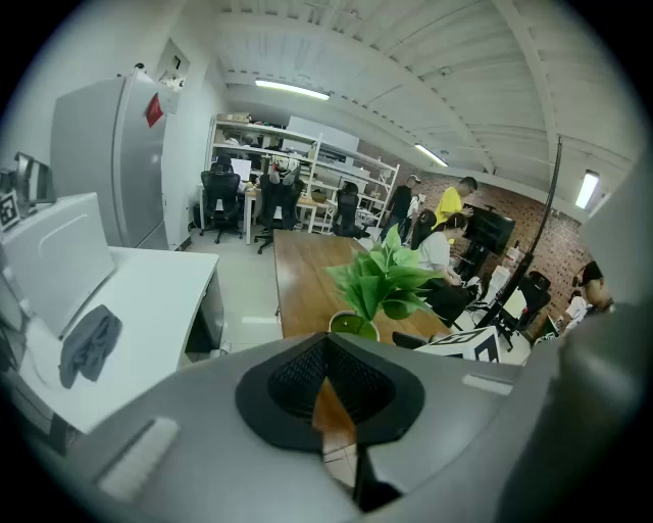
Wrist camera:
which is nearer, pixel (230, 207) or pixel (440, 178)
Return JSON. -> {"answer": "pixel (230, 207)"}
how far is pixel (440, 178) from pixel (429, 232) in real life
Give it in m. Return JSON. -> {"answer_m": 3.90}
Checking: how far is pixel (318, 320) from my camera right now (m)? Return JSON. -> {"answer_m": 0.41}
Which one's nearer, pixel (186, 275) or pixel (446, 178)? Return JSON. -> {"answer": "pixel (186, 275)"}
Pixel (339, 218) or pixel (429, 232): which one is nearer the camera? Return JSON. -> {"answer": "pixel (429, 232)"}
